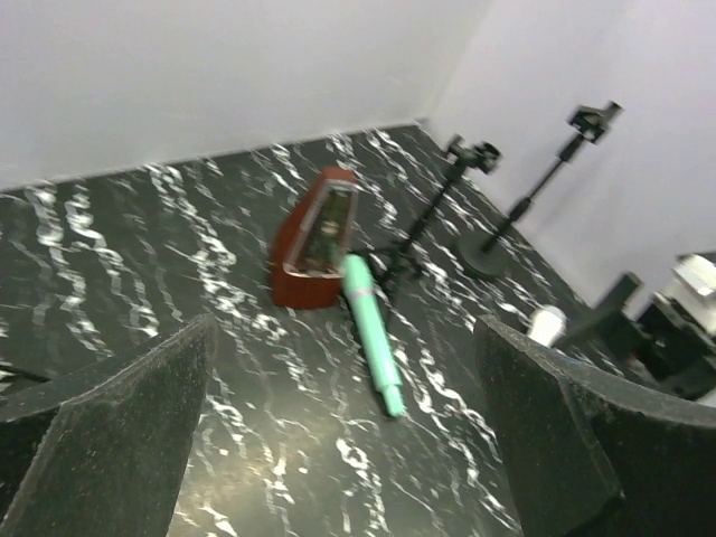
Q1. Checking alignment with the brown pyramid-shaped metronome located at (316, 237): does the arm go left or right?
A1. left

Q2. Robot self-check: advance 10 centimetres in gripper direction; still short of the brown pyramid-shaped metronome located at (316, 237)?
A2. Yes.

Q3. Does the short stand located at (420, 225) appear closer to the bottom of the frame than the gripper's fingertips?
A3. No.

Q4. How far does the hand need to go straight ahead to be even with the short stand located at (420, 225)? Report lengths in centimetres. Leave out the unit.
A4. 33.0

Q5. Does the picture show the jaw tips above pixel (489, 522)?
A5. Yes.

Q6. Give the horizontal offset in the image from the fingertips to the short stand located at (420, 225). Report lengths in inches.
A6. right by 3.6

